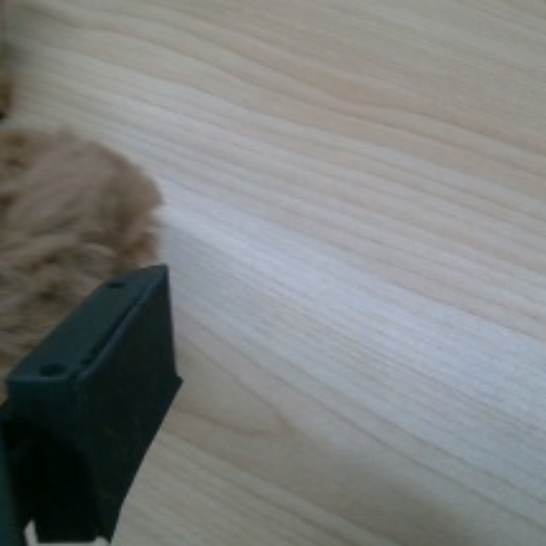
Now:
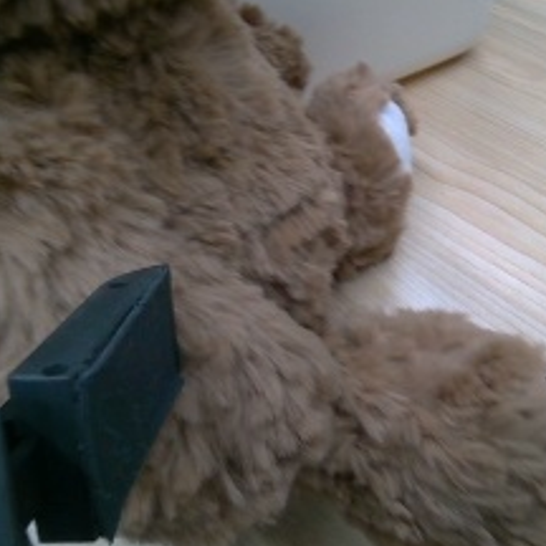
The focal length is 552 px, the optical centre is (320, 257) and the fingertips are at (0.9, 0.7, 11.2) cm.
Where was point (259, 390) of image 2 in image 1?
out of view
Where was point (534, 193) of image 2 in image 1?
[191, 19]
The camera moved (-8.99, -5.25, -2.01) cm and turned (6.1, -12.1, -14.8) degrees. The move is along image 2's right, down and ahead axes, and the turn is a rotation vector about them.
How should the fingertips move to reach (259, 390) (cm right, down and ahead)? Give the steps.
Match in image 1: out of view, so can't triangulate
Estimated depth ≈ 12.0 cm
Right of the camera = (x - centre x) × depth / focal length = (259 - 320) × 12.0 / 552 = -1.3 cm
Down from the camera = (y - centre y) × depth / focal length = (390 - 257) × 12.0 / 552 = 2.9 cm
Offset = (right, down, depth) - fingertips = (-1.3, 2.9, 12.0) - (0.9, 0.7, 11.2) = (-2.2, 2.2, 0.8) cm
Between the fingers? no
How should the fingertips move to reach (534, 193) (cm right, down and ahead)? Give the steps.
Match in image 1: (191, 19)
Lens distortion: small
Without the rotation = (191, 19) rotated by (-6.1, 12.1, 14.8) degrees = (365, 80)
Disparity in x = 365 - 534 = -169 px
Pixels from centre = 365 - 320 = 45 px
Depth = (focal length × move right - pixels from centre × move ahead) / disparity = (552 × (-8.99) - 45 × (-2.01)) / (-169) = (-4962.48 - (-90.45)) / (-169) = -4872.03 / (-169) = 28.8 cm
Right of the camera = (x - centre x) × depth / focal length = (534 - 320) × 28.8 / 552 = 11.2 cm
Down from the camera = (y - centre y) × depth / focal length = (193 - 257) × 28.8 / 552 = -3.3 cm
Offset = (right, down, depth) - fingertips = (11.2, -3.3, 28.8) - (0.9, 0.7, 11.2) = (10.3, -4.0, 17.6) cm
Between the fingers? no
